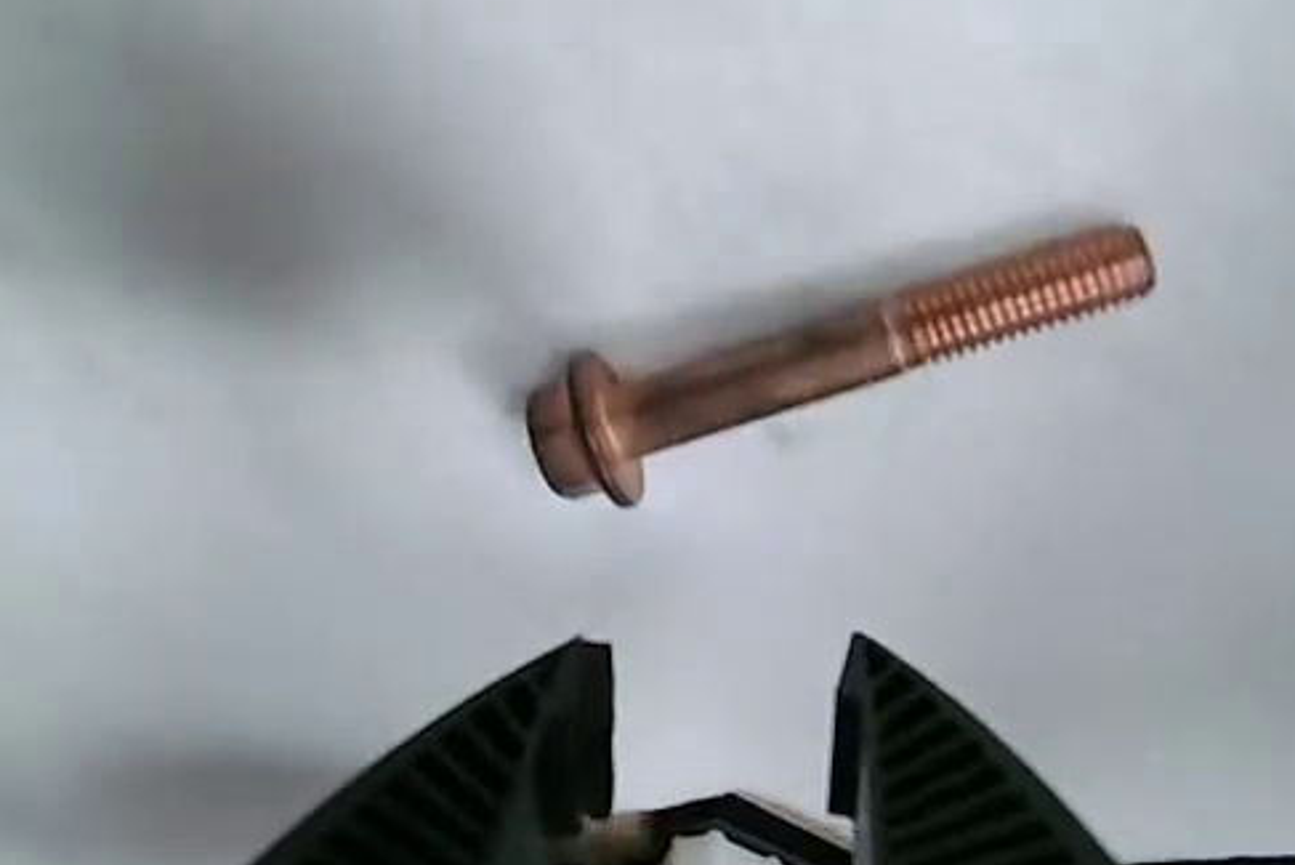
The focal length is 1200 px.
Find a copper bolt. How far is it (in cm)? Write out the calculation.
Position in the image: (836, 357)
Edges: (531, 448), (1150, 292)
Size in the image = √((1150 − 531)² + (448 − 292)²) = 638 px
Physical size ≈ 8.3 cm
Distance from the camera = focal length × physical size / size in the image = 1200 × 8.3 / 638 = 15.6 cm
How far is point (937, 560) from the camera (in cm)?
19.0
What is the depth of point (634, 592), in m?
0.199
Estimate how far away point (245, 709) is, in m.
0.226
